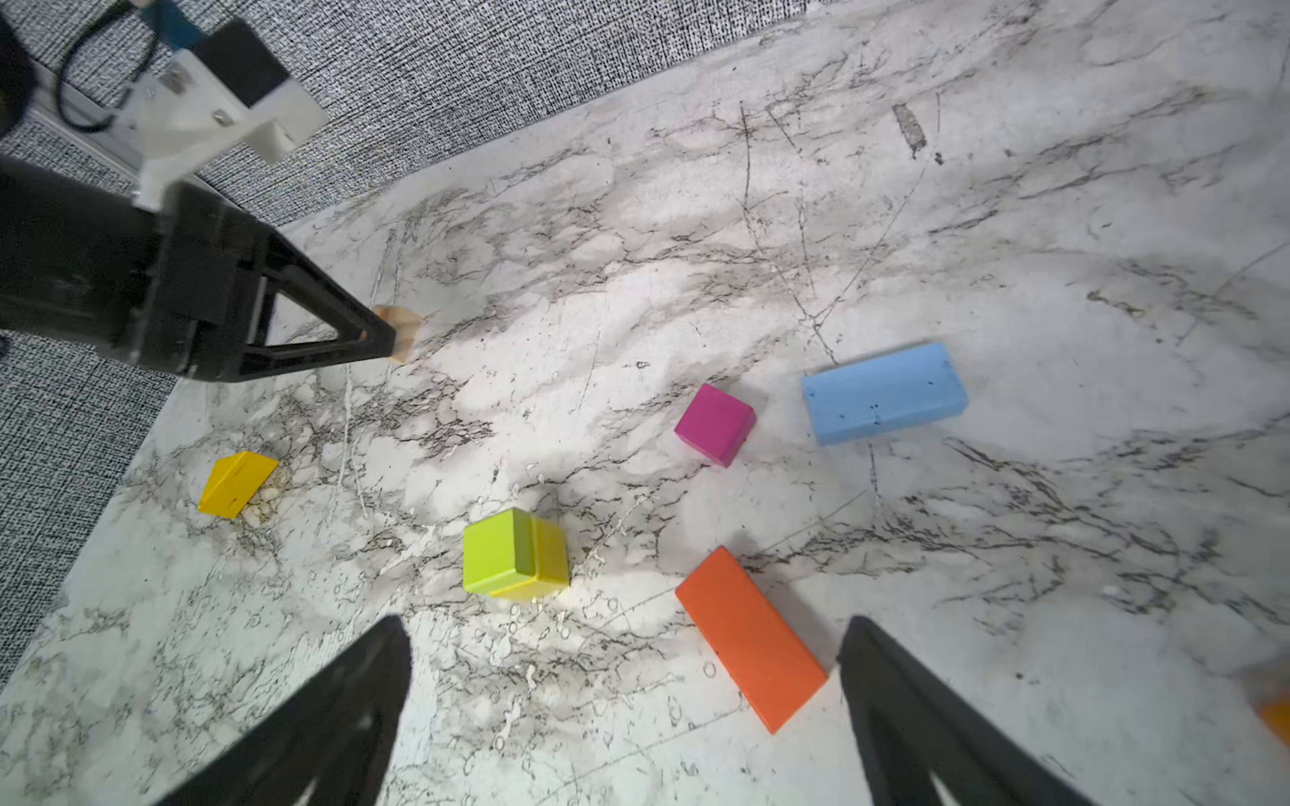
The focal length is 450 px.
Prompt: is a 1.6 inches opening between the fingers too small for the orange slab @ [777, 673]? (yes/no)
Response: No

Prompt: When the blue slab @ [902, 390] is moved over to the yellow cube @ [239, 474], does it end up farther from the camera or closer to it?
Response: farther

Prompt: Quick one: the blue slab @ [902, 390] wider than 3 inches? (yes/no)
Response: No

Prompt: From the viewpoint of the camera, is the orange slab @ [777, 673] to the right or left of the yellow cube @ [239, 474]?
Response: right

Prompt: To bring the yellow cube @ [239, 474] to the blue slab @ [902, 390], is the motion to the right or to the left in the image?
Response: right

